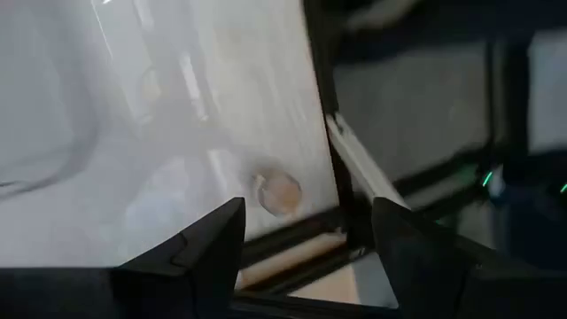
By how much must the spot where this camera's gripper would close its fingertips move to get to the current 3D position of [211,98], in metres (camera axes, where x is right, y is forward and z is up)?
(-0.083, 0.172, 0.081)

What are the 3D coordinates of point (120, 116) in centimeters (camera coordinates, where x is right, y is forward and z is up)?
(-14.7, 25.4, 4.1)

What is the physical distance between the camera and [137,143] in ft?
0.862

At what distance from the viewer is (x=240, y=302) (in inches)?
8.83

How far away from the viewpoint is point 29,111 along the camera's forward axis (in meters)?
0.229

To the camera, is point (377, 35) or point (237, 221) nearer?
point (237, 221)

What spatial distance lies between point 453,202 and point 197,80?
1.309 feet

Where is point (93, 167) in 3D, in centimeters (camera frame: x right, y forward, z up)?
(-17.0, 25.3, -0.5)

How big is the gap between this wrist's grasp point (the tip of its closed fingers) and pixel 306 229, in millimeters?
228

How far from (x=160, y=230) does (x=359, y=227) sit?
20.8 cm

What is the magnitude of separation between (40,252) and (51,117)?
4.68 inches

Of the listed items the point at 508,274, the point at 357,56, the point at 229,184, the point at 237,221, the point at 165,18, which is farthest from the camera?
the point at 357,56

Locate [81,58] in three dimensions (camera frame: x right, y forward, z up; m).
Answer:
(-0.169, 0.236, 0.087)

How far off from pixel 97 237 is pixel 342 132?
10.63 inches

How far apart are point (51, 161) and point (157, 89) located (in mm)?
106

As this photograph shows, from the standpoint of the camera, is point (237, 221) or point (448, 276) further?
point (237, 221)

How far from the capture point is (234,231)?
8.7 centimetres

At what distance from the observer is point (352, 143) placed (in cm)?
32.2

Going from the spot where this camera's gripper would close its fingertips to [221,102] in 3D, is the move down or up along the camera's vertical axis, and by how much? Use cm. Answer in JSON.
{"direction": "up", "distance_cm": 7.8}

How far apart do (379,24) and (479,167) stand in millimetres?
270

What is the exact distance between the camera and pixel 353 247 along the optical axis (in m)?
0.348

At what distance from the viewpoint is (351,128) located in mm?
356

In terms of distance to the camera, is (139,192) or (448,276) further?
(139,192)

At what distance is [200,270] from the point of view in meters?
0.062

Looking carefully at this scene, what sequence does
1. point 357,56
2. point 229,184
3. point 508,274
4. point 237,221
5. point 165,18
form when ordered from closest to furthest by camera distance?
point 508,274, point 237,221, point 165,18, point 229,184, point 357,56

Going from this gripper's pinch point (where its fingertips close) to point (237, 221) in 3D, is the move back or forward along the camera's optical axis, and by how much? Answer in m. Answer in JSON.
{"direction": "back", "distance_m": 0.020}

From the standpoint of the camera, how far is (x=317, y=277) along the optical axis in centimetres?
33.9
